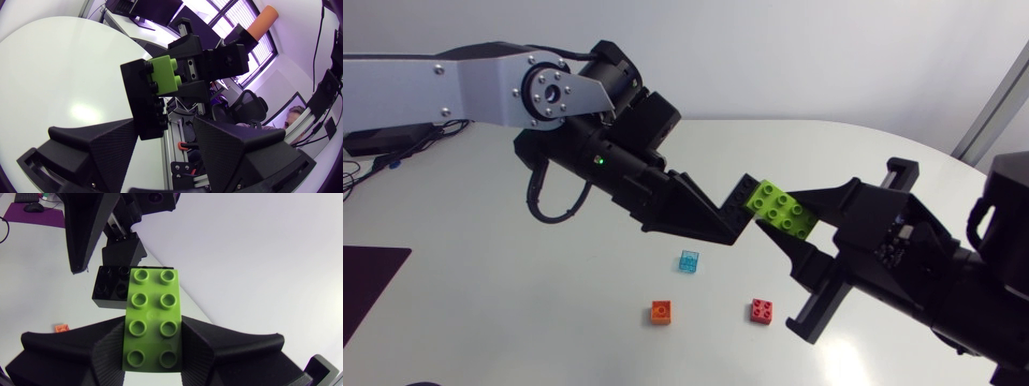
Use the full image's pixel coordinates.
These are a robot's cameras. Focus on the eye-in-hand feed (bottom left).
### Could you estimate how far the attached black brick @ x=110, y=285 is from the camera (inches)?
4 in.

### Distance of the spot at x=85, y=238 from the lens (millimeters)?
78 mm.

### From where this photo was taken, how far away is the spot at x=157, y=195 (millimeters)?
143 mm.

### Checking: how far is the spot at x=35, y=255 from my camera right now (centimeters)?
33 cm.

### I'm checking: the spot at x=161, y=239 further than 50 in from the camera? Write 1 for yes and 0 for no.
0

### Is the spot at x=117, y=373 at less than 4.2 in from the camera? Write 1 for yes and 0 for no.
1

